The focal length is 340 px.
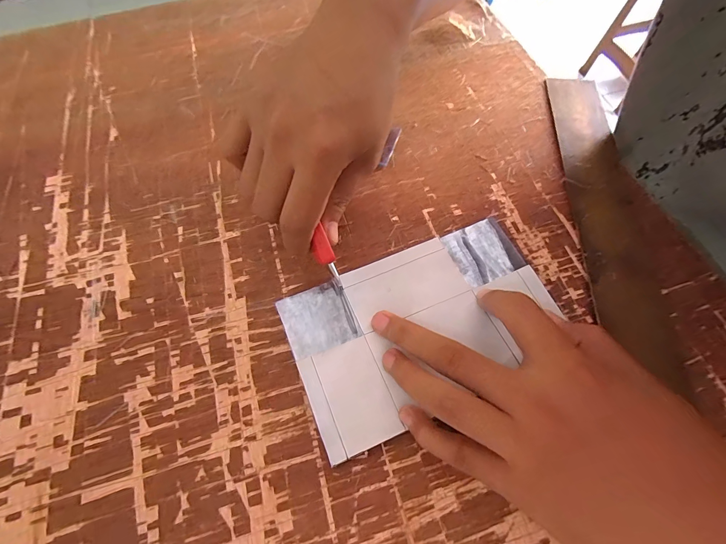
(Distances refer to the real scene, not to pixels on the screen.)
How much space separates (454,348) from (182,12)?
47.8 centimetres

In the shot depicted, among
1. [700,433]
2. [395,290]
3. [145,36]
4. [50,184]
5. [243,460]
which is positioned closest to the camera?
[700,433]

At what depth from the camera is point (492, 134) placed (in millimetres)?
308

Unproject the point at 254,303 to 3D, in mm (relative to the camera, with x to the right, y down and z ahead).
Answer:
(-76, 22, 237)

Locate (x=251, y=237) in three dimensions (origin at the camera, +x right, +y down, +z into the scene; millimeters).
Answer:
(-85, -27, 260)

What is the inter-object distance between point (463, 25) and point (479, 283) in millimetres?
305

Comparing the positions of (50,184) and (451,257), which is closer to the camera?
(451,257)

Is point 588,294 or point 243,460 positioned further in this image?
point 588,294

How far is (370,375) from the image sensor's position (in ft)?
0.683

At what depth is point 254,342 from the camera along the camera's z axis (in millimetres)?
225

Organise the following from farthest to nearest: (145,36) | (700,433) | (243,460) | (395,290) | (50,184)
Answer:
(145,36)
(50,184)
(395,290)
(243,460)
(700,433)

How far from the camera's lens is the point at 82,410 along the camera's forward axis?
20.9 cm

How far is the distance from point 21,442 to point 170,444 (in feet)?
0.295

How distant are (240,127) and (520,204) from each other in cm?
25.6

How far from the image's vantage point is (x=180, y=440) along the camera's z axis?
20.0cm

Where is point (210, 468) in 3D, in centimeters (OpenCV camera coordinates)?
(-8.7, 11.2, 19.4)

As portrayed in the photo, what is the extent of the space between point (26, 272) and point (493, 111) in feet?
1.336

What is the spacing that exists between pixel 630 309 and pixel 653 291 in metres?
0.024

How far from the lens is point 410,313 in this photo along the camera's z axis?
22.7 cm

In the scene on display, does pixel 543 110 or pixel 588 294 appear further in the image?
pixel 543 110

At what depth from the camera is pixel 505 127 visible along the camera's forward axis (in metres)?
0.311

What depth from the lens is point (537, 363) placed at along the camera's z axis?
16.7cm

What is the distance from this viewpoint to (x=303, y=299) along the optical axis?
232mm
